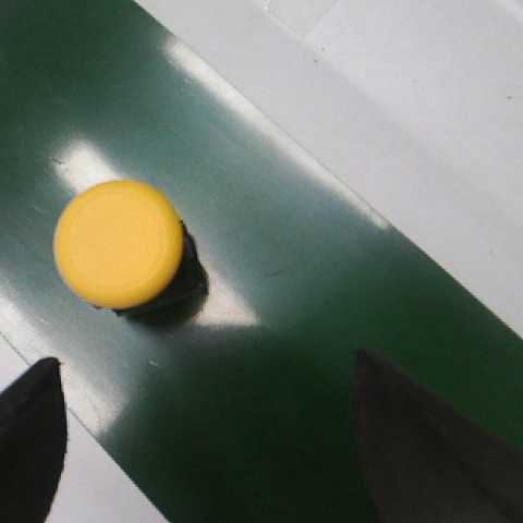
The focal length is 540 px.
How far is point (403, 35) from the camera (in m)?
0.320
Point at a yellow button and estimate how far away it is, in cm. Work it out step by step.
Location: (118, 236)
Endpoints: (55, 245), (182, 245)
Span in the image = 182 − 55 = 127 px
Physical span ≈ 3.6 cm
Depth = focal length × physical span / span in the image = 540 × 3.6 / 127 = 15.3 cm
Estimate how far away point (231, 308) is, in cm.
22.5
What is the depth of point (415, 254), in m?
0.223
